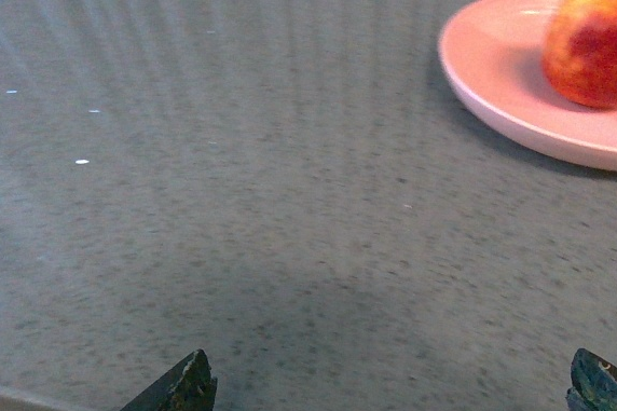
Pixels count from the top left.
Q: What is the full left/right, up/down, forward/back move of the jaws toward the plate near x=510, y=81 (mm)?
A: right: 93, up: 36 and forward: 202
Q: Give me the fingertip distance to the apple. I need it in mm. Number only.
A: 199
